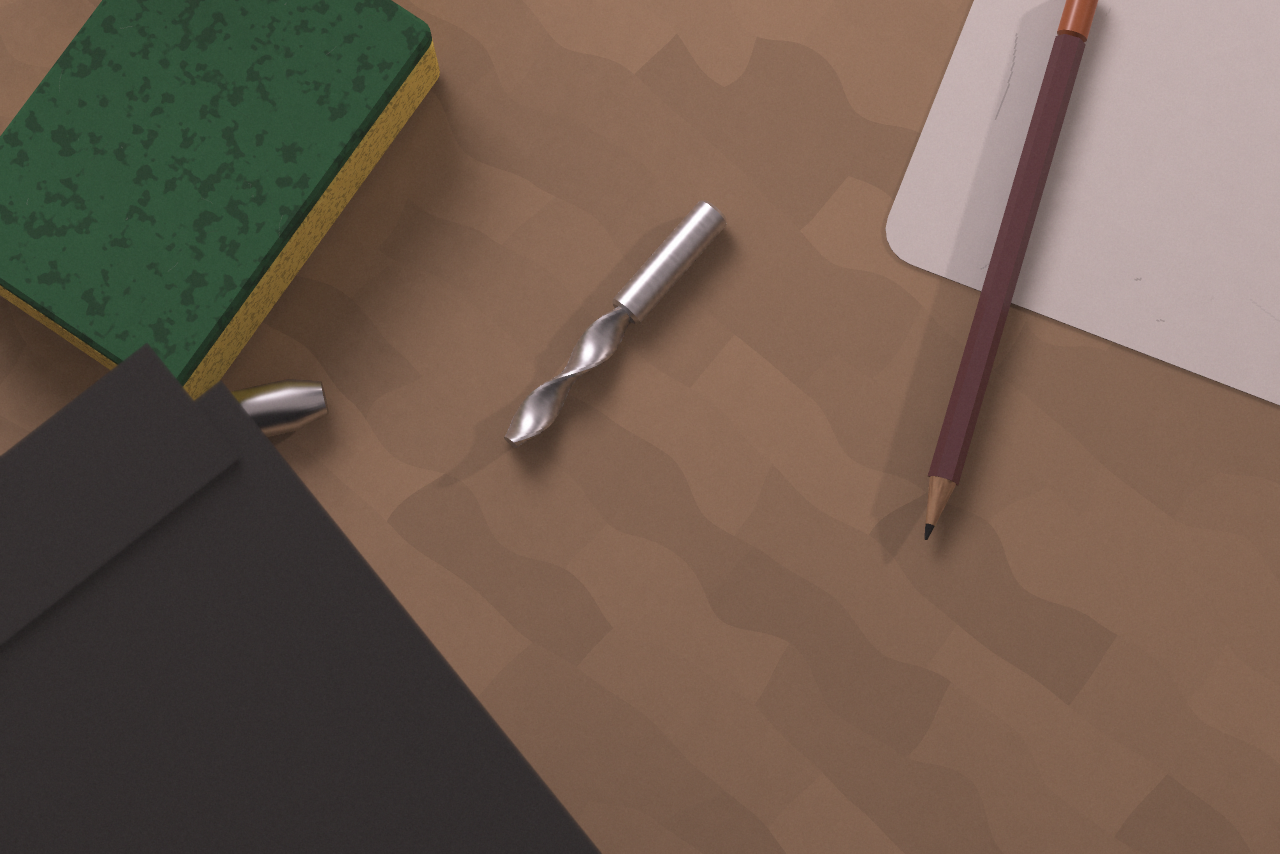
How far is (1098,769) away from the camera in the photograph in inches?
25.69

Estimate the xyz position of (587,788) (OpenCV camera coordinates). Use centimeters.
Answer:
(-1.1, 7.9, 65.3)

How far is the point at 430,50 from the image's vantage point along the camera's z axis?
2.178 ft

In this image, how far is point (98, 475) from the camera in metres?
0.304

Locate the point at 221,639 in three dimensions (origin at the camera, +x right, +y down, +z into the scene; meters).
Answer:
(-0.042, 0.021, 0.301)

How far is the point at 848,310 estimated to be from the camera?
67.4 cm

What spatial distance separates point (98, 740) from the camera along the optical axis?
300 millimetres

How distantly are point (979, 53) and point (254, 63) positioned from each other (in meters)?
0.166

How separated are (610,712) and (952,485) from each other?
91mm

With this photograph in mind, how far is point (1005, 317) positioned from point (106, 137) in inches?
7.99

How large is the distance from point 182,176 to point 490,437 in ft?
0.293

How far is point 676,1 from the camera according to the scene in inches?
27.12

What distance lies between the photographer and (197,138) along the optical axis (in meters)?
0.652

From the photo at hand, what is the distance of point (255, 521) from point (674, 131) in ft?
1.278

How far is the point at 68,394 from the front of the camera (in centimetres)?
67.2

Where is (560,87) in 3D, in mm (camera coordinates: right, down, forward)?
(-18, -78, 685)

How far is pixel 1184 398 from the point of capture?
0.669 metres

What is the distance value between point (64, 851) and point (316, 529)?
0.041m
